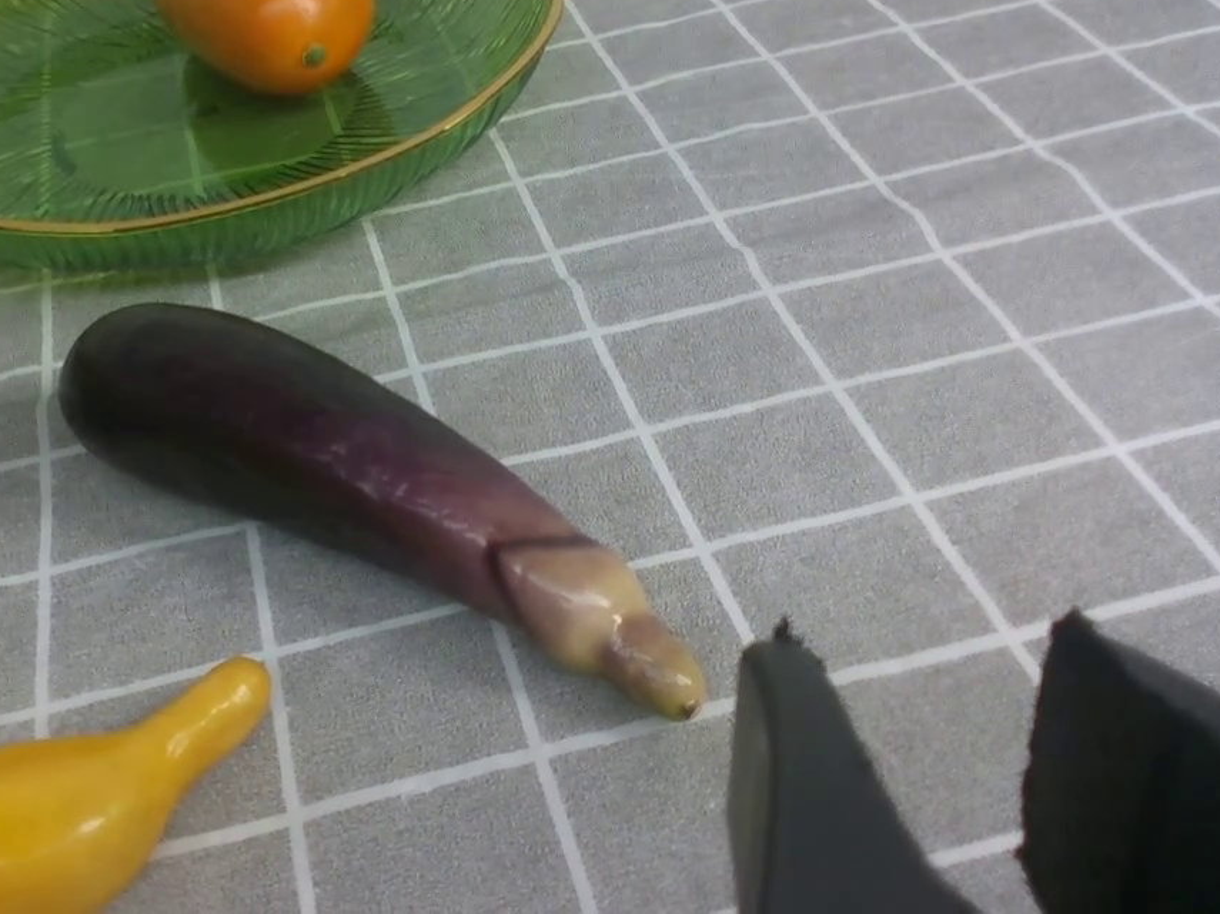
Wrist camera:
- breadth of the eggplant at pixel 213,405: 34 mm
